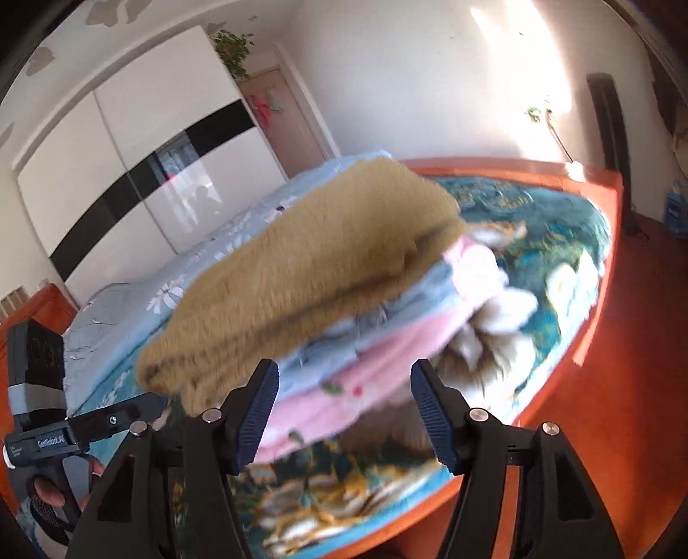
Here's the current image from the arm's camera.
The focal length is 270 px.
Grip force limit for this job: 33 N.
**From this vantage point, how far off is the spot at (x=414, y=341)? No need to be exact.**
21 cm

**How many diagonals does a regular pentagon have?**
Five diagonals

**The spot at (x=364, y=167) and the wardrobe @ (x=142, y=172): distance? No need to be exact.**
198 cm

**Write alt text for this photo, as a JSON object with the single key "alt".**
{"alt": "Black gripper fingers in front of a pile of folded fabrics on a bed, with a white and black wardrobe behind"}

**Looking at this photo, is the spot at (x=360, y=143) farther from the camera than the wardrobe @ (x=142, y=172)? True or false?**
true

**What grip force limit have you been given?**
My grip force limit is 33 N.

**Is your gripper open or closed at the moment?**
My gripper is open, with a clear gap between its fingers.

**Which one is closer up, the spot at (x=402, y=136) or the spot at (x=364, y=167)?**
the spot at (x=364, y=167)

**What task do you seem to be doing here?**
I seem to be handling a stack of folded bedding on a bed.

